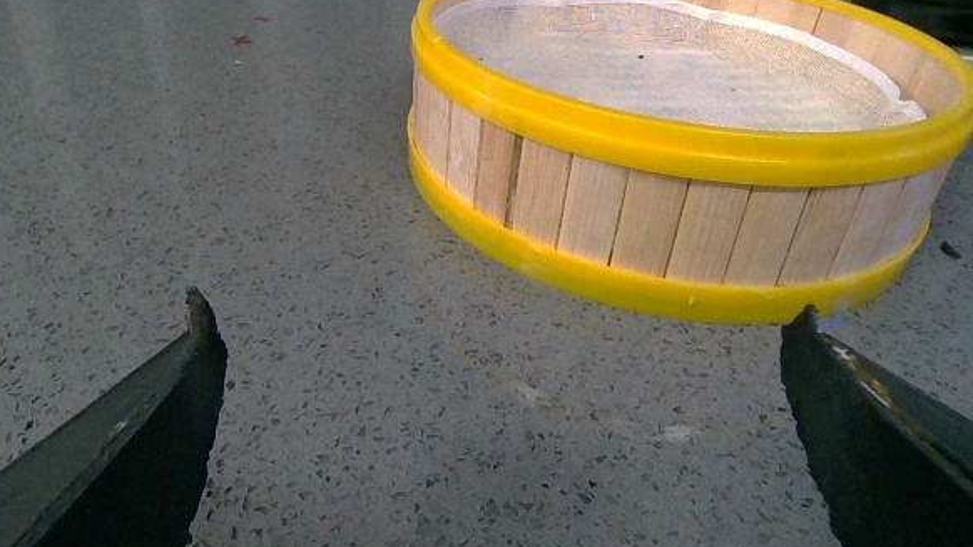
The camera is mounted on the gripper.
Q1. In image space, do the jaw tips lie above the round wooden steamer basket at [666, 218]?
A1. no

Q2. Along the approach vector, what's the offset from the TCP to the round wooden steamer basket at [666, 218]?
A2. approximately 0.095 metres

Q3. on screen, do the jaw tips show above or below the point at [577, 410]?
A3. above

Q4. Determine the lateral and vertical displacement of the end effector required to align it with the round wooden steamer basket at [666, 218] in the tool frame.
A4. 0.061 metres right, 0.036 metres down

